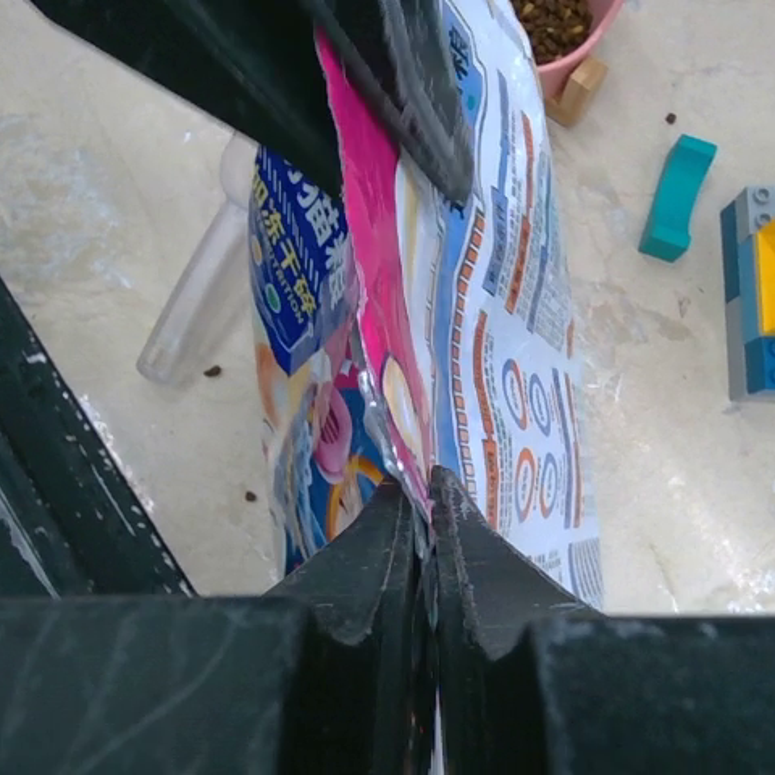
**Question:** What's the spacing between the jaw tips and the pink bowl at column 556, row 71? Answer in a sentence.
**Answer:** The fingertips are 35.8 cm from the pink bowl.

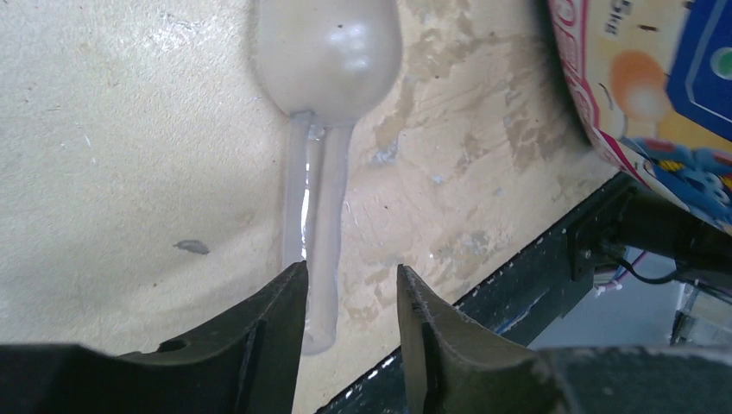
**Question:** What's the spacing between the jaw tips and the translucent scoop? Answer in a sentence.
**Answer:** The fingertips are 8.9 cm from the translucent scoop.

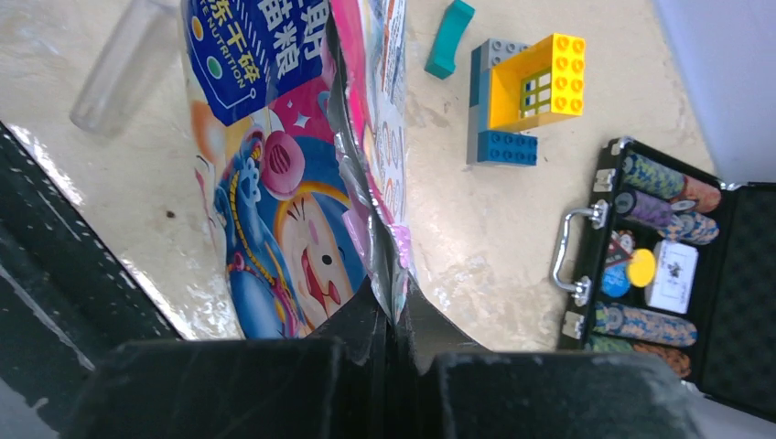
**Question:** What's the spacing between the jaw tips and the translucent scoop? Answer in a sentence.
**Answer:** The fingertips are 30.6 cm from the translucent scoop.

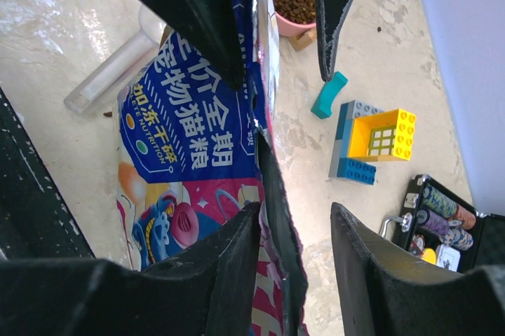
**Question:** What's the spacing between the jaw tips and the translucent scoop? Answer in a sentence.
**Answer:** The fingertips are 29.7 cm from the translucent scoop.

